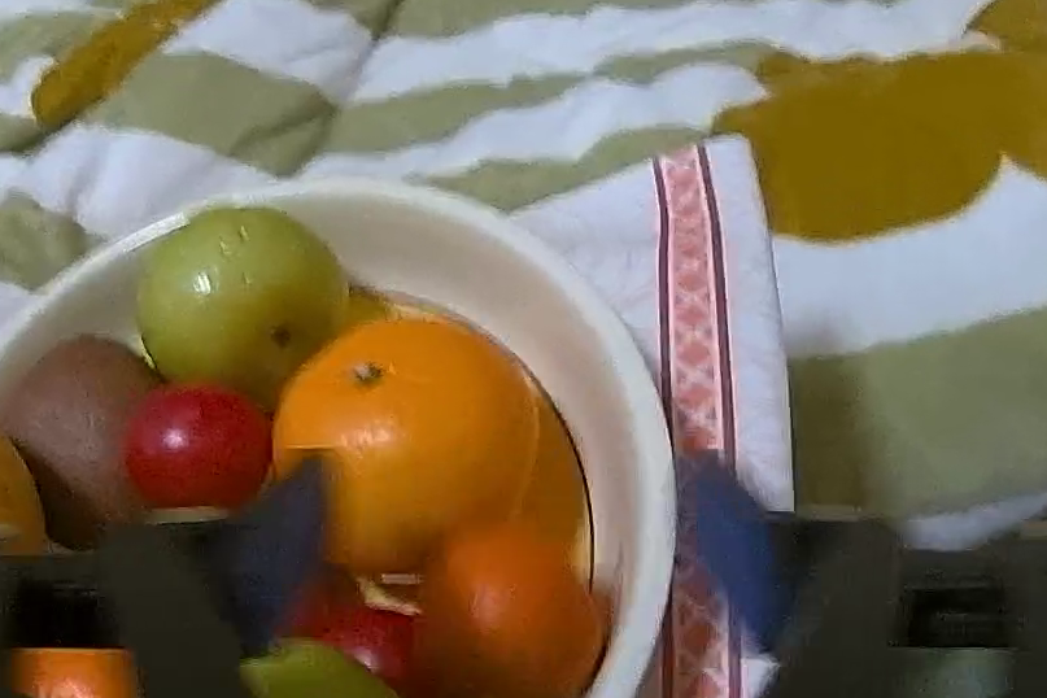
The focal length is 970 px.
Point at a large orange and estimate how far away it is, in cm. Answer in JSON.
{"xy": [406, 436], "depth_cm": 19.0}
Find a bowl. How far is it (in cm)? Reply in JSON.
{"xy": [640, 481], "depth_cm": 19.2}
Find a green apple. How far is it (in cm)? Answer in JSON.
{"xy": [240, 300], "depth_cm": 22.6}
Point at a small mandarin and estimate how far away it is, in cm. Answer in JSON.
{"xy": [510, 618], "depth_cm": 16.8}
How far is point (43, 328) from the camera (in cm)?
25.7
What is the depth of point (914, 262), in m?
0.360
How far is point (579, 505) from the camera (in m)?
0.215
